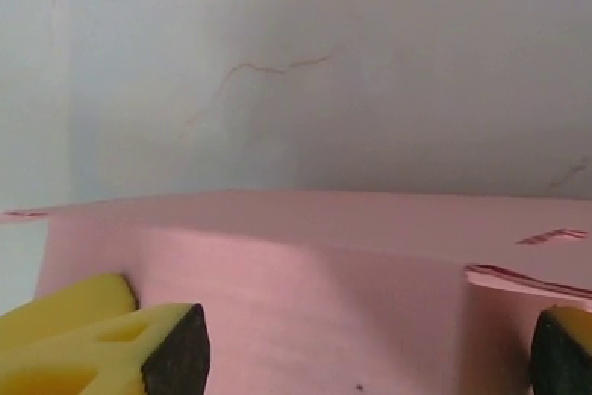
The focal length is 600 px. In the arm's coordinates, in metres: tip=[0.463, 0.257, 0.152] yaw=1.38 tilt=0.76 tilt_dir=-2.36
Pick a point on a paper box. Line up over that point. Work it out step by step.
Paper box: at (370, 315)
Going straight down, the gripper lands at: (370, 332)
Offset right in the image ~ 0.002 m
Offset up in the image ~ 0.004 m
Image right, in the arm's axes = (cos(yaw), sin(yaw)) = (cos(1.38), sin(1.38)) = (0.190, 0.982)
Image up, in the arm's axes = (-sin(yaw), cos(yaw)) = (-0.982, 0.190)
Move = offset right * image right + offset up * image up = 0.002 * (0.190, 0.982) + 0.004 * (-0.982, 0.190) = (-0.004, 0.003) m
Goal = tip + move = (0.463, 0.257) + (-0.004, 0.003) = (0.459, 0.260) m
Length of the move = sqrt((-0.004)**2 + 0.003**2) = 0.005 m
Lined up to begin with (within 0.02 m)? 0.005 < 0.02, so yes
